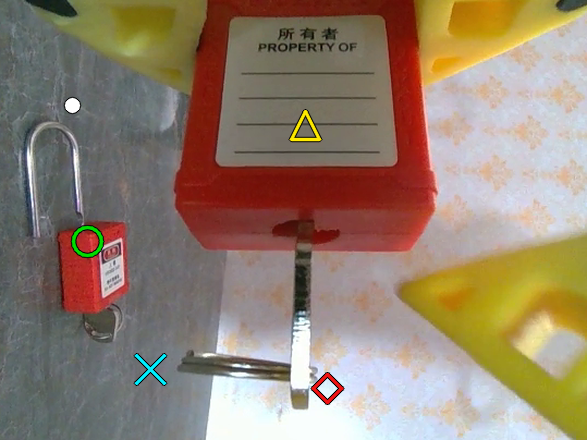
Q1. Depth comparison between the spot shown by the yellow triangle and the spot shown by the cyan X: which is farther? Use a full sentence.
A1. Of the two, the spot shown by the yellow triangle and the spot shown by the cyan X, the farther is the spot shown by the cyan X.

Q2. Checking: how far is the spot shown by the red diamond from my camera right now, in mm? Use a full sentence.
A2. Measured from the camera, the spot shown by the red diamond is 593 mm away.

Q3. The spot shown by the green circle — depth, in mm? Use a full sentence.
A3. From where the picture was taken, the spot shown by the green circle is about 233 mm away.

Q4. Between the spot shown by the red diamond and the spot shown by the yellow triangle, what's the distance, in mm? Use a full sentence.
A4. Between the spot shown by the red diamond and the spot shown by the yellow triangle, the distance is 585 mm.

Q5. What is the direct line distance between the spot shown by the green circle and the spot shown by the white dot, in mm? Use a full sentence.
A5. From the spot shown by the green circle to the spot shown by the white dot it is 77 mm.

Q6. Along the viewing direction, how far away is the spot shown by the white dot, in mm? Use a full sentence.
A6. From the viewpoint of this photo, the spot shown by the white dot is 241 mm away.

